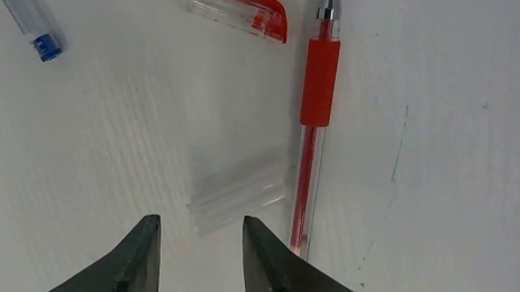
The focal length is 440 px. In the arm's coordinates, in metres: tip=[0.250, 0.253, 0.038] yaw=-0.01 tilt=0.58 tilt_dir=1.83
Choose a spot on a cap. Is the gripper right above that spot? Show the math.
Cap: at (218, 0)
Where the gripper would land: (215, 196)
Offset right in the image ~ 0.002 m
Offset up in the image ~ 0.074 m
Image right, in the arm's axes = (cos(yaw), sin(yaw)) = (cos(-0.01), sin(-0.01)) = (1.000, -0.010)
Image up, in the arm's axes = (-sin(yaw), cos(yaw)) = (0.010, 1.000)
Move = offset right * image right + offset up * image up = 0.002 * (1.000, -0.010) + 0.074 * (0.010, 1.000) = (0.003, 0.074) m
Target = tip + move = (0.250, 0.253) + (0.003, 0.074) = (0.253, 0.327) m
Length of the move = sqrt(0.003**2 + 0.074**2) = 0.074 m
Lined up (within 0.02 m)? 0.074 >= 0.02, so no
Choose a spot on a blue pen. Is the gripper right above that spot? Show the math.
Blue pen: at (36, 28)
Where the gripper would land: (215, 196)
Offset right in the image ~ -0.066 m
Offset up in the image ~ 0.065 m
Image right, in the arm's axes = (cos(yaw), sin(yaw)) = (cos(-0.01), sin(-0.01)) = (1.000, -0.010)
Image up, in the arm's axes = (-sin(yaw), cos(yaw)) = (0.010, 1.000)
Move = offset right * image right + offset up * image up = -0.066 * (1.000, -0.010) + 0.065 * (0.010, 1.000) = (-0.065, 0.066) m
Target = tip + move = (0.250, 0.253) + (-0.065, 0.066) = (0.185, 0.319) m
Length of the move = sqrt((-0.065)**2 + 0.066**2) = 0.093 m
Lined up (within 0.02 m)? 0.093 >= 0.02, so no
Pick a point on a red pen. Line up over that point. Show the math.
Red pen: at (322, 48)
Where the gripper would land: (215, 196)
Offset right in the image ~ 0.038 m
Offset up in the image ~ 0.057 m
Image right, in the arm's axes = (cos(yaw), sin(yaw)) = (cos(-0.01), sin(-0.01)) = (1.000, -0.010)
Image up, in the arm's axes = (-sin(yaw), cos(yaw)) = (0.010, 1.000)
Move = offset right * image right + offset up * image up = 0.038 * (1.000, -0.010) + 0.057 * (0.010, 1.000) = (0.039, 0.057) m
Target = tip + move = (0.250, 0.253) + (0.039, 0.057) = (0.289, 0.310) m
Length of the move = sqrt(0.039**2 + 0.057**2) = 0.069 m
Lined up before the move (within 0.02 m)? 0.069 >= 0.02, so no
